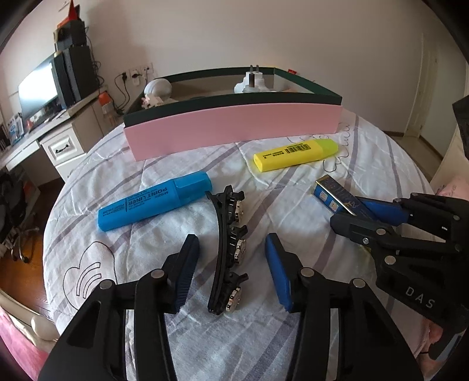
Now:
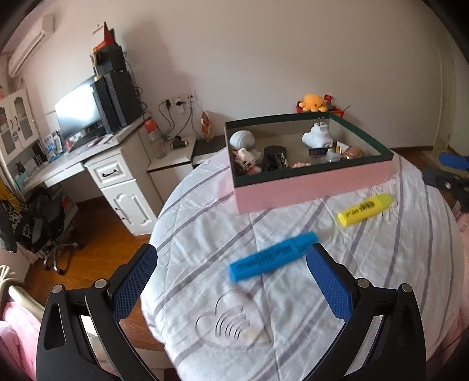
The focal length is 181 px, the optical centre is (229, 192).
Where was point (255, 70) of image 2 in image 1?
[215, 42]
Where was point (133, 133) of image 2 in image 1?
[87, 107]
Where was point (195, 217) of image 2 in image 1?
[94, 168]
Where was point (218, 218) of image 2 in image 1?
[113, 167]
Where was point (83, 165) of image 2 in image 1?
[39, 142]
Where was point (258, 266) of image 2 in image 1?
[125, 212]
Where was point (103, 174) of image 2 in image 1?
[56, 151]
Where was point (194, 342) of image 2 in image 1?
[61, 301]
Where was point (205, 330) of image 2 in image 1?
[69, 287]
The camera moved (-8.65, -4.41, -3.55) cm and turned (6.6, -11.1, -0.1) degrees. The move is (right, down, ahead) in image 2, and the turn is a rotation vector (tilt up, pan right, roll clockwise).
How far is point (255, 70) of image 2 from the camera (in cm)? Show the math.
In image 1: (215, 42)
Lens distortion: too large to triangulate
Estimated depth ~ 105.3 cm
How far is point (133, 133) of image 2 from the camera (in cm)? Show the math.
In image 1: (87, 107)
Lens distortion: too large to triangulate
Estimated depth ~ 93.4 cm
